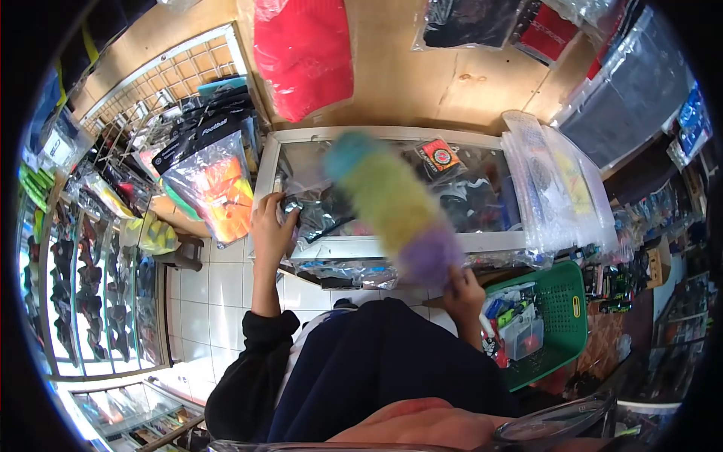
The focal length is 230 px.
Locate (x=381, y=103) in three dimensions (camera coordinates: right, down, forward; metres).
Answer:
(0.025, -0.301, 0.503)

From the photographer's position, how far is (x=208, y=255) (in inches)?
54.71

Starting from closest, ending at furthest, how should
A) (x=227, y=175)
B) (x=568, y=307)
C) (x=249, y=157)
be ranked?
(x=227, y=175)
(x=249, y=157)
(x=568, y=307)

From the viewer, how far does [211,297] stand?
1294 millimetres

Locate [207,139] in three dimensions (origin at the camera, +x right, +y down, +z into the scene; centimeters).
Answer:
(-28.5, -15.4, 30.7)

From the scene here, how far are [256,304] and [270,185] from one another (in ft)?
0.804

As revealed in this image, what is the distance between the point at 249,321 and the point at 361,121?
516 millimetres

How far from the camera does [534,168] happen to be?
0.430 m

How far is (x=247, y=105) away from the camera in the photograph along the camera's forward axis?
0.342 meters

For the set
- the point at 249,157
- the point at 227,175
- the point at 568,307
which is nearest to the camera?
the point at 227,175

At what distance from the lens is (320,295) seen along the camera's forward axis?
1.388m

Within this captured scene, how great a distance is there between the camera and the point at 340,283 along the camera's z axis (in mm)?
1048

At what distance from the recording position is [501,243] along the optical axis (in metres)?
0.448

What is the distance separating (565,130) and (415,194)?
9.65 inches

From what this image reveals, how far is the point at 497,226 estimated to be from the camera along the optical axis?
0.535 meters

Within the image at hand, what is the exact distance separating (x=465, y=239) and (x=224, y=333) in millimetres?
1605

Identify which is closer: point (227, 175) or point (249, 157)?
point (227, 175)

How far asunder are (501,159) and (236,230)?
0.712 metres

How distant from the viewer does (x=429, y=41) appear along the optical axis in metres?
0.200

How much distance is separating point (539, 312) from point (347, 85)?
1.262 meters

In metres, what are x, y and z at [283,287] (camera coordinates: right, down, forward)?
(-0.552, 0.377, 1.368)

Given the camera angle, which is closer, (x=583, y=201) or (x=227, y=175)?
(x=227, y=175)
